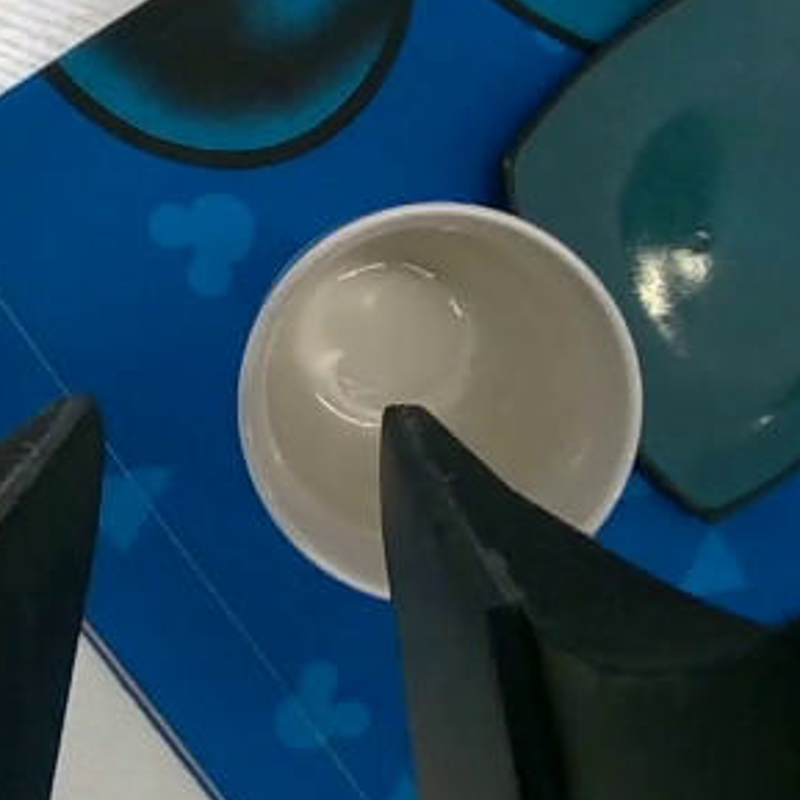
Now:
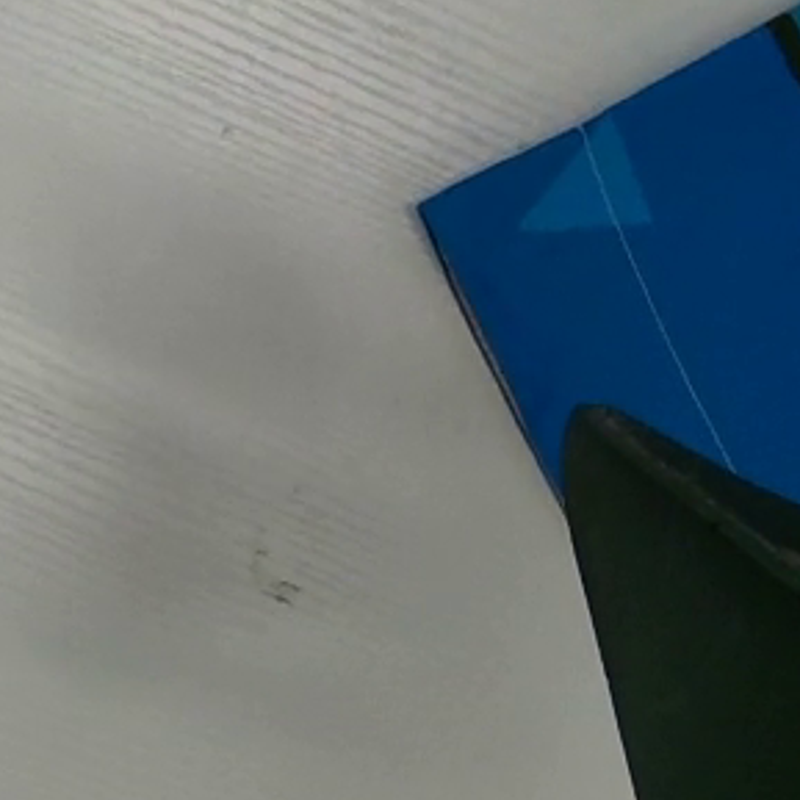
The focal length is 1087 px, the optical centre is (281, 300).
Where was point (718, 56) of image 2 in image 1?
[11, 100]
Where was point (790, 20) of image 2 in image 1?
[58, 67]
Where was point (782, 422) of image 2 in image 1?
[115, 371]
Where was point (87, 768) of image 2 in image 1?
out of view
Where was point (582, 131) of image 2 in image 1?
out of view
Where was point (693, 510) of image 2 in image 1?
on the gripper
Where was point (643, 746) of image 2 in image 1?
on the gripper
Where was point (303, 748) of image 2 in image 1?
out of view
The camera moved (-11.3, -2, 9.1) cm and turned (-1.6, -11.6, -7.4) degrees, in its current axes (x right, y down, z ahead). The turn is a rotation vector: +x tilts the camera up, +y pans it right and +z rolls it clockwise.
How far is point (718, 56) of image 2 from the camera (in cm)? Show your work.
Same point in image 1: (11, 100)
Lens distortion: small
Corrected for the turn = (11, 100) rotated by (1.6, 11.6, 7.4) degrees = (264, 56)
Shift in x = 264 - 718 = -454 px
Pixels from centre = 264 - 281 = -17 px
Depth = (focal length * move right - pixels from centre * move ahead) / shift = (1087 * (-11.3) - (-17) * 9.1) / (-454) = (-12283.1 - (-154.7)) / (-454) = -12128.4 / (-454) = 26.7 cm
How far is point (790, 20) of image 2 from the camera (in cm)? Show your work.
Same point in image 1: (58, 67)
Lens distortion: small
Corrected for the turn = (58, 67) rotated by (1.6, 11.6, 7.4) degrees = (313, 27)
Shift in x = 313 - 790 = -477 px
Pixels from centre = 313 - 281 = 32 px
Depth = (focal length * move right - pixels from centre * move ahead) / shift = (1087 * (-11.3) - 32 * 9.1) / (-477) = (-12283.1 - 291.2) / (-477) = -12574.3 / (-477) = 26.4 cm
